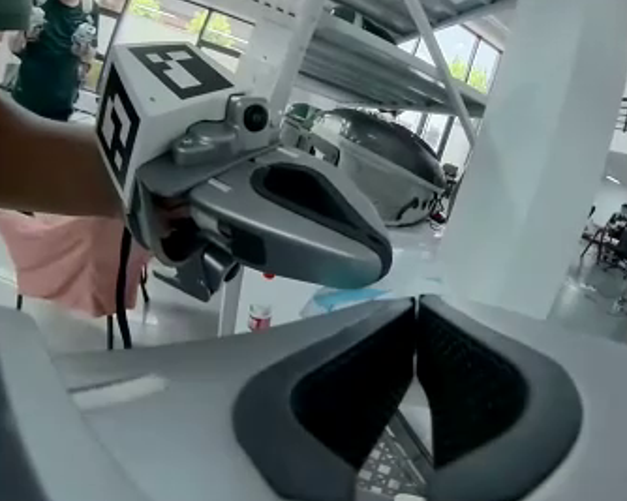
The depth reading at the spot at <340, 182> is 18 centimeters.
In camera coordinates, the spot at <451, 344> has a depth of 9 centimeters.
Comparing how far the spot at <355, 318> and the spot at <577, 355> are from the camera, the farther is the spot at <355, 318>.
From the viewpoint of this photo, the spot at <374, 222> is 15 centimeters away.
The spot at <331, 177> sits 18 centimeters from the camera.
